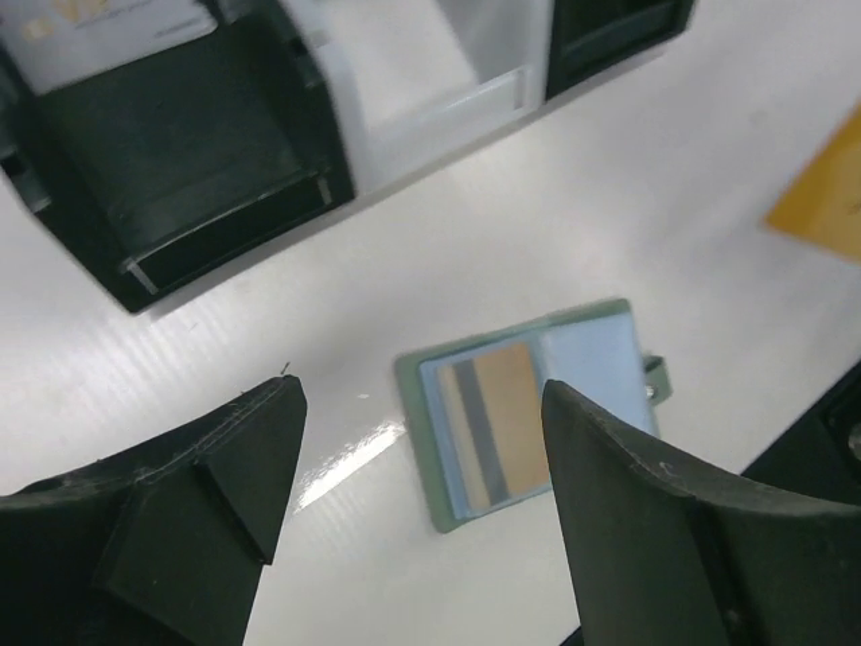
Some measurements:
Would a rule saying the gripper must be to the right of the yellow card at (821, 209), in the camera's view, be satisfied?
no
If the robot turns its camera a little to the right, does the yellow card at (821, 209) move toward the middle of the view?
yes
